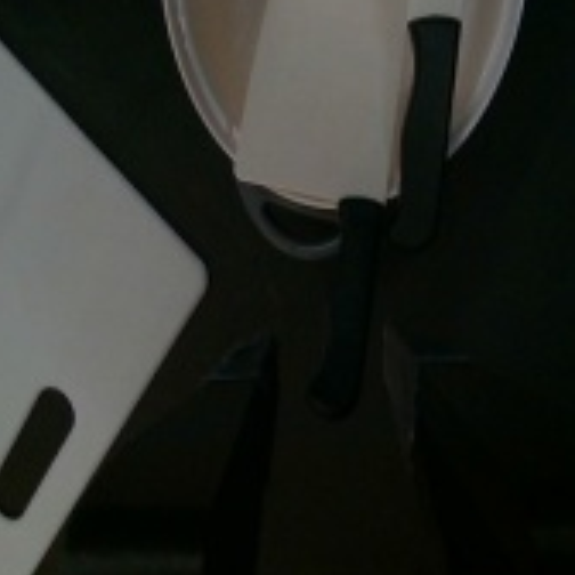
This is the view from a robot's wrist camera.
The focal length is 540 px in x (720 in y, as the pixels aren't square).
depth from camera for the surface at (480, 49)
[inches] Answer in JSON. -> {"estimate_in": 6.9}
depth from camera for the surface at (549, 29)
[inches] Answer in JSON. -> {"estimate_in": 8.4}
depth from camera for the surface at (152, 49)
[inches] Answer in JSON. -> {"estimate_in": 9.4}
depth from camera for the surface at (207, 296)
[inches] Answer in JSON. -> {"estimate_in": 10.3}
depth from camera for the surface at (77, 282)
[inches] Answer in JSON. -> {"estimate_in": 10.6}
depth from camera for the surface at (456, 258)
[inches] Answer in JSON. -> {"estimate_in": 9.5}
